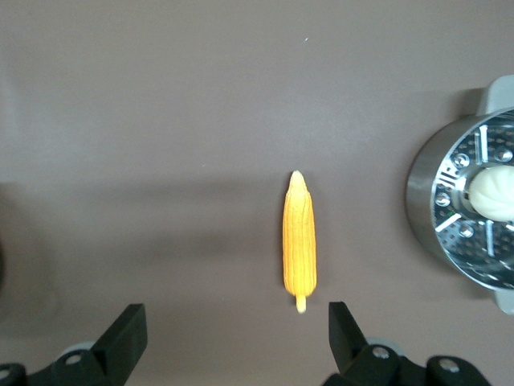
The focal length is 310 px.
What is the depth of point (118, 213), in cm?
48.4
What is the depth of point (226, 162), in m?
0.466
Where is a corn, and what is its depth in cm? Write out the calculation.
Pixel: (299, 237)
Edge pixels: (299, 171), (299, 312)
Apparent size = 312 - 171 = 141 px
Real size ≈ 21.1 cm
Distance from the camera = focal length · real size / apparent size = 310 · 21.1 / 141 = 46.4 cm
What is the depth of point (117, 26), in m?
0.447
